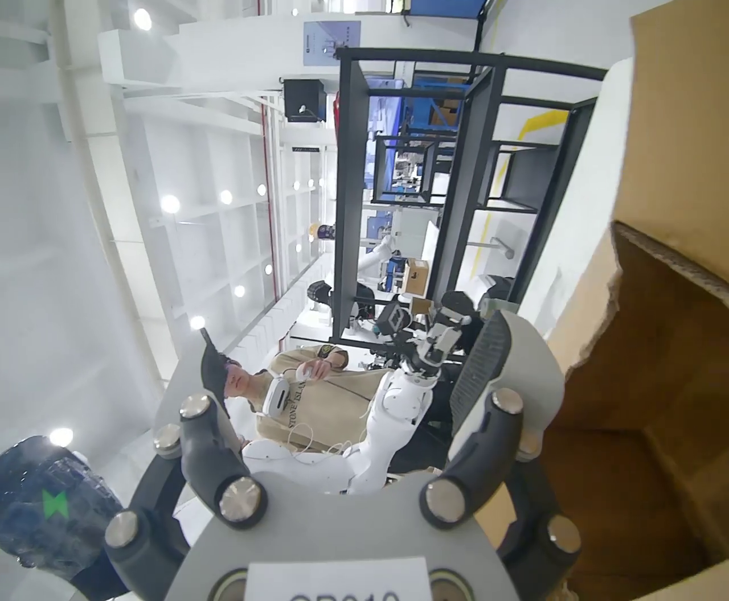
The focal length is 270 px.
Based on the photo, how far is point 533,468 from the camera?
0.078 meters

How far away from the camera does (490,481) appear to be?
2.39 inches

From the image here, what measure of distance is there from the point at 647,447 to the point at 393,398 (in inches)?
15.09

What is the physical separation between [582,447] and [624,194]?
9.82 inches

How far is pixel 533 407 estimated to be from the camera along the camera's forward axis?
7.6 cm

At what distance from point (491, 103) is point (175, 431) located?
2.495 feet

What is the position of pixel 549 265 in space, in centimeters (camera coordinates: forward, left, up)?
(55.8, -40.7, 7.5)

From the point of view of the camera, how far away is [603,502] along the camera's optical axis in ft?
0.740

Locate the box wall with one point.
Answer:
(673, 283)

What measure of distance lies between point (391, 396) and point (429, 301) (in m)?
0.514

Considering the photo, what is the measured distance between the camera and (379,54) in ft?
1.858

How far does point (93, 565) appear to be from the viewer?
0.352 m

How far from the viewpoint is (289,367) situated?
1.110 meters

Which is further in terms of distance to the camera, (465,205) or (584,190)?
(465,205)

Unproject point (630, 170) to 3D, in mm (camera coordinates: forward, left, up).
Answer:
(160, -177, 85)

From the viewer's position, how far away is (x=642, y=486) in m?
0.231

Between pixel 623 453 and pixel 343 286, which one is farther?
pixel 343 286

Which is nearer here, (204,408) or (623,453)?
(204,408)
